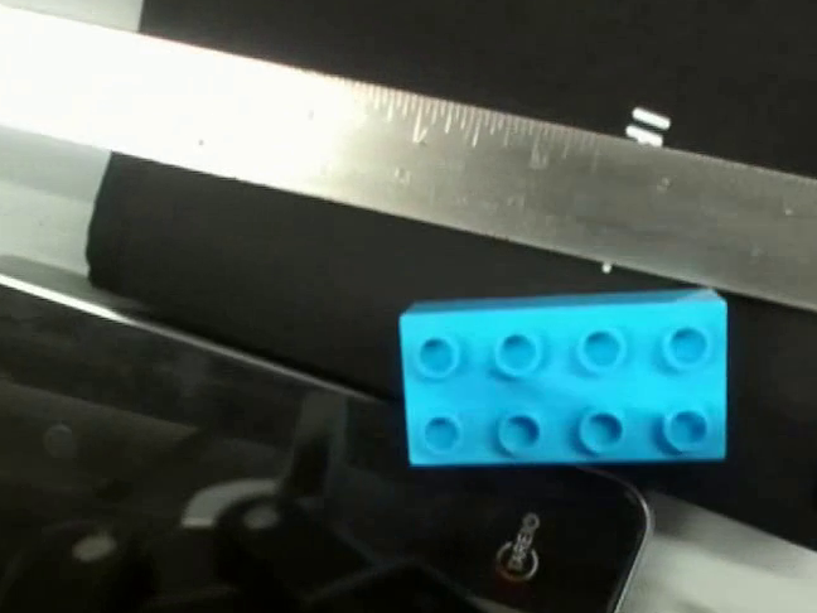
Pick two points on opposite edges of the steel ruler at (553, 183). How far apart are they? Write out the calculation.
Physical span ≈ 2.6 cm
Opposite edges: (539, 248), (566, 127)
Span in pixels = sqrt((566 - 539)^2 + (248 - 127)^2) = 124 px
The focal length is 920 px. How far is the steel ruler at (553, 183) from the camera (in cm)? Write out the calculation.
Distance = focal length * physical span / span in pixels = 920 * 2.6 / 124 = 19.3 cm
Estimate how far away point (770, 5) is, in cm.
19.5
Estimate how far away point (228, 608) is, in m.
0.111
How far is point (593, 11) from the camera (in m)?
0.201
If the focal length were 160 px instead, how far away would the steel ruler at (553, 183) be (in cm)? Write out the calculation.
Distance = focal length * physical span / span in pixels = 160 * 2.6 / 124 = 3.4 cm
